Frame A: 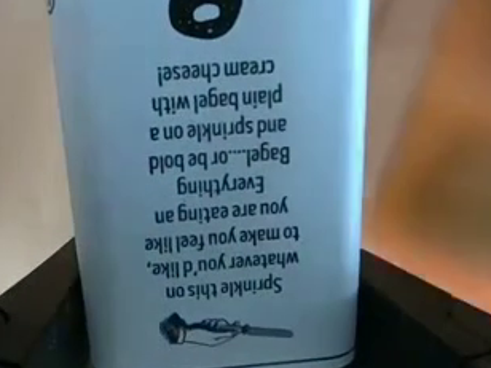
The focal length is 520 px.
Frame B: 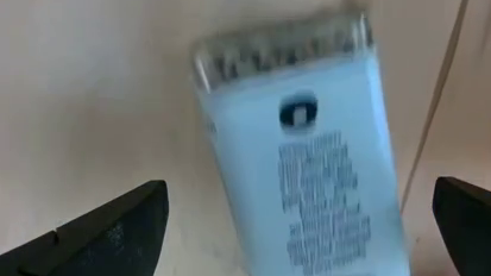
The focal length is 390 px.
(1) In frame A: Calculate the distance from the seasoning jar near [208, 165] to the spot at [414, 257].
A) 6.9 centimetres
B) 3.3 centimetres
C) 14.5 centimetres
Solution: C
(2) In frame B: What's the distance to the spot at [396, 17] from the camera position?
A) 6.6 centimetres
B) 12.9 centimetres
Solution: B
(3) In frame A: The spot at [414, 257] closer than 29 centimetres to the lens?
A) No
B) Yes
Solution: B
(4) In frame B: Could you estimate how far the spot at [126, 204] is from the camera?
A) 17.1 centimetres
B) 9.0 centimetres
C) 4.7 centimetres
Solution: B
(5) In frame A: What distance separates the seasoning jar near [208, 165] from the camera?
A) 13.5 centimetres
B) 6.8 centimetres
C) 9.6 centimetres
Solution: B
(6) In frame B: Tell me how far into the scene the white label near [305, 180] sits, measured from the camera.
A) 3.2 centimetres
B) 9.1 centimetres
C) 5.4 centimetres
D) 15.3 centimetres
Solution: B
